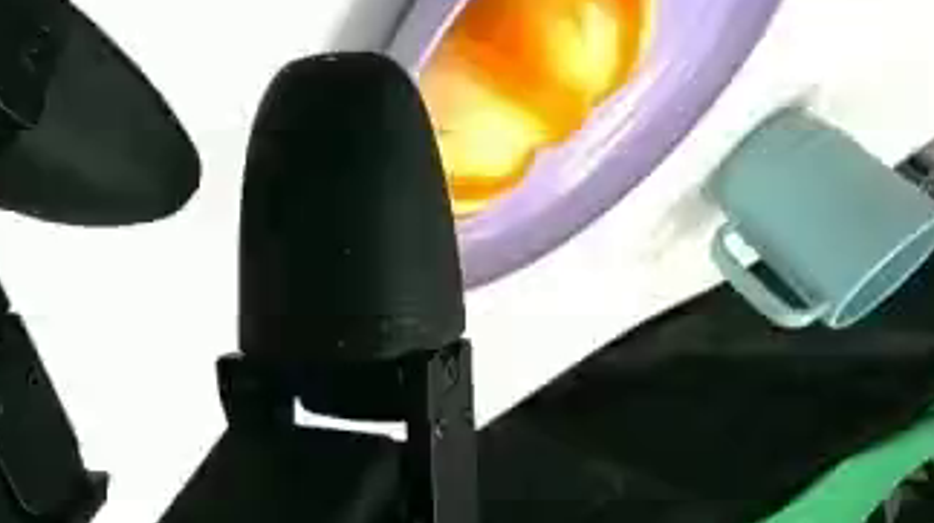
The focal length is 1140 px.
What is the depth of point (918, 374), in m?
1.008
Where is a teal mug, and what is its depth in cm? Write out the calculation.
Position in the image: (837, 226)
Endpoints: (752, 302), (870, 155)
Span in the image = sqrt((870 - 752)**2 + (302 - 155)**2) = 189 px
Real span ~ 9.0 cm
Depth = focal length * real span / span in the image = 1140 * 9.0 / 189 = 54.3 cm
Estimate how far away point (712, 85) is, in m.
0.445
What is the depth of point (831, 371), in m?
1.002
